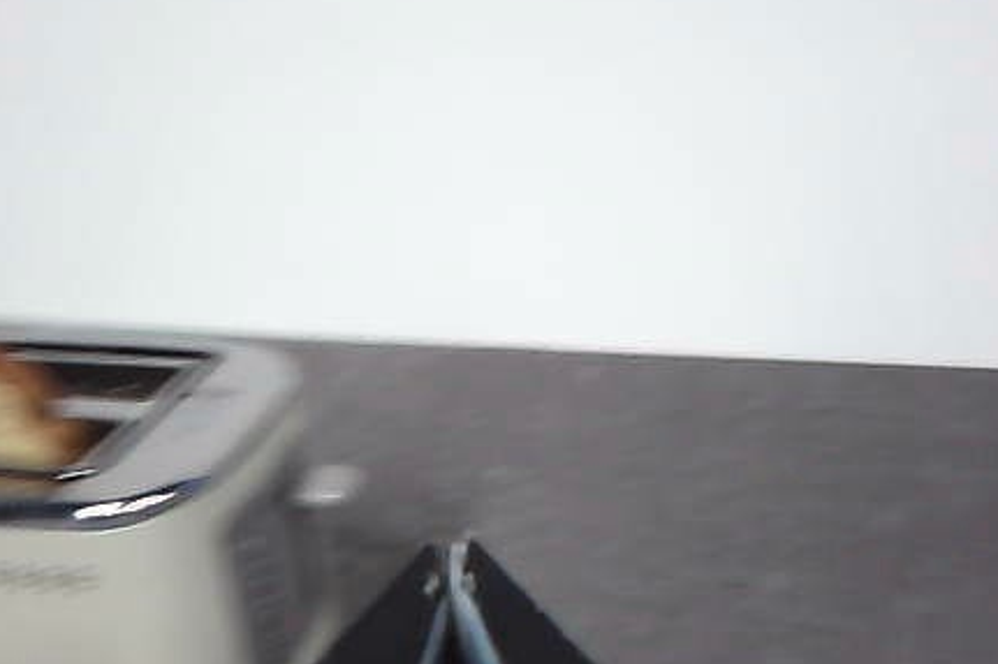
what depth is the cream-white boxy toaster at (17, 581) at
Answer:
From the viewpoint of this photo, the cream-white boxy toaster at (17, 581) is 0.435 meters away.
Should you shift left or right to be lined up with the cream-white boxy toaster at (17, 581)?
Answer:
To center on the cream-white boxy toaster at (17, 581), the arm must translate left.
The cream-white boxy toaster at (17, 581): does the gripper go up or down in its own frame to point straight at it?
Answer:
To aim directly at the cream-white boxy toaster at (17, 581), the end effector must shift, in its own frame, down.
